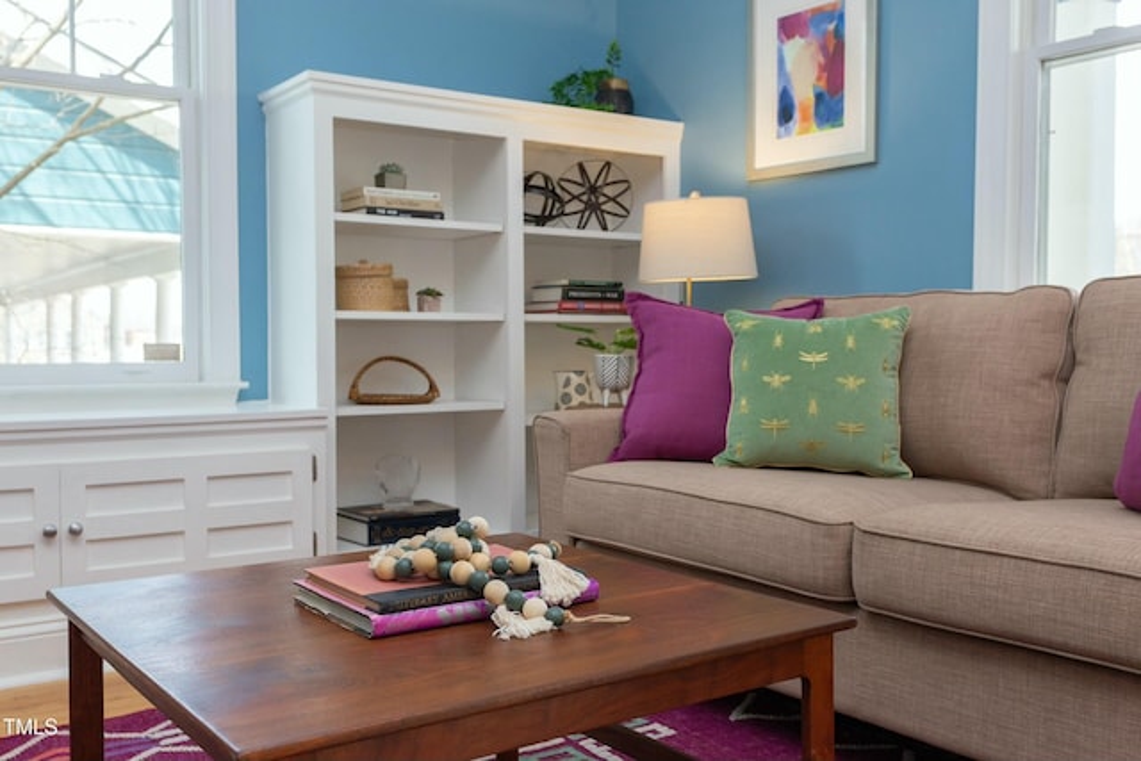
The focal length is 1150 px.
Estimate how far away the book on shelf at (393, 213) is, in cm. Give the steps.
Edges: (354, 210), (444, 215)
Actual size ≈ 27.8 cm
Apparent size = sqrt((444 - 354)^2 + (215 - 210)^2) = 90 px
Distance = focal length * actual size / apparent size = 1150 * 27.8 / 90 = 355.2 cm
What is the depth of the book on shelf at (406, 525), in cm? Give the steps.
Edges: (336, 528), (460, 516)
Actual size ≈ 38.1 cm
Apparent size = sqrt((460 - 336)^2 + (528 - 516)^2) = 125 px
Distance = focal length * actual size / apparent size = 1150 * 38.1 / 125 = 350.5 cm
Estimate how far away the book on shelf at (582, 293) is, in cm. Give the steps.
Edges: (529, 293), (625, 291)
Actual size ≈ 32.6 cm
Apparent size = sqrt((625 - 529)^2 + (293 - 291)^2) = 96 px
Distance = focal length * actual size / apparent size = 1150 * 32.6 / 96 = 390.5 cm
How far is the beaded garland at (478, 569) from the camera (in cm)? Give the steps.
Edges: (371, 556), (629, 619)
Actual size ≈ 37.3 cm
Apparent size = sqrt((629 - 371)^2 + (619 - 556)^2) = 266 px
Distance = focal length * actual size / apparent size = 1150 * 37.3 / 266 = 161.3 cm
